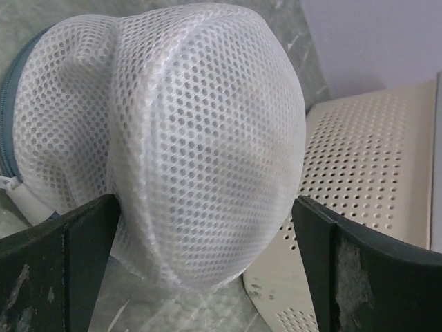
Q1. teleop check: sideways distance from claw to the laundry bag located at (194, 124)? I need it in centimetres. Positive means right.
A1. -0.3

Q2. Report the distance the laundry bag located at (194, 124) lies ahead of the fingertips along the gripper's heading. I need it in centimetres.
A2. 0.9

